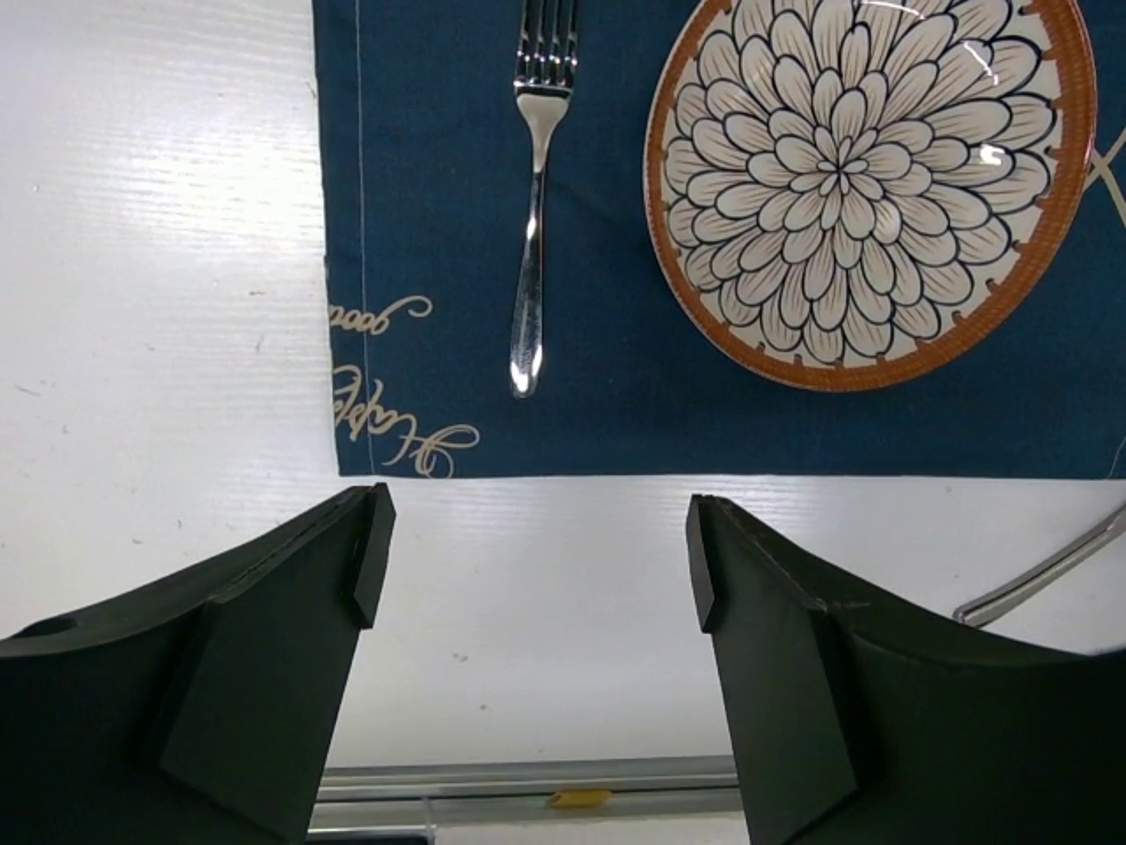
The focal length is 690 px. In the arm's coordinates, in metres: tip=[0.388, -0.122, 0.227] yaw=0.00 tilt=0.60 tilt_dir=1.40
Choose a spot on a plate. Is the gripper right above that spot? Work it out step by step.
Plate: at (866, 166)
Spot straight below the gripper: (506, 340)
Error right in the image ≈ 0.173 m
Error up in the image ≈ 0.084 m
Image right, in the arm's axes = (cos(yaw), sin(yaw)) = (cos(0.00), sin(0.00)) = (1.000, 0.000)
Image up, in the arm's axes = (-sin(yaw), cos(yaw)) = (0.000, 1.000)
Move = error right * image right + error up * image up = 0.173 * (1.000, 0.000) + 0.084 * (0.000, 1.000) = (0.173, 0.084) m
Goal = tip + move = (0.388, -0.122) + (0.173, 0.084) = (0.561, -0.038) m
Length of the move = sqrt(0.173^2 + 0.084^2) = 0.192 m
Lined up (within 0.02 m)? 0.192 >= 0.02, so no
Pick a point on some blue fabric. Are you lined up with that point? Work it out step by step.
Blue fabric: at (639, 396)
Spot straight below the gripper: (506, 340)
Error right in the image ≈ 0.069 m
Error up in the image ≈ -0.031 m
Image right, in the arm's axes = (cos(yaw), sin(yaw)) = (cos(0.00), sin(0.00)) = (1.000, 0.000)
Image up, in the arm's axes = (-sin(yaw), cos(yaw)) = (0.000, 1.000)
Move = error right * image right + error up * image up = 0.069 * (1.000, 0.000) + (-0.031) * (0.000, 1.000) = (0.069, -0.031) m
Goal = tip + move = (0.388, -0.122) + (0.069, -0.031) = (0.457, -0.153) m
Length of the move = sqrt(0.069^2 + (-0.031)^2) = 0.076 m
Lined up (within 0.02 m)? 0.076 >= 0.02, so no
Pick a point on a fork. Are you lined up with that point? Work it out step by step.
Fork: at (546, 66)
Spot straight below the gripper: (506, 340)
Error right in the image ≈ 0.019 m
Error up in the image ≈ 0.125 m
Image right, in the arm's axes = (cos(yaw), sin(yaw)) = (cos(0.00), sin(0.00)) = (1.000, 0.000)
Image up, in the arm's axes = (-sin(yaw), cos(yaw)) = (0.000, 1.000)
Move = error right * image right + error up * image up = 0.019 * (1.000, 0.000) + 0.125 * (0.000, 1.000) = (0.019, 0.125) m
Goal = tip + move = (0.388, -0.122) + (0.019, 0.125) = (0.407, 0.003) m
Length of the move = sqrt(0.019^2 + 0.125^2) = 0.126 m
Lined up (within 0.02 m)? 0.126 >= 0.02, so no
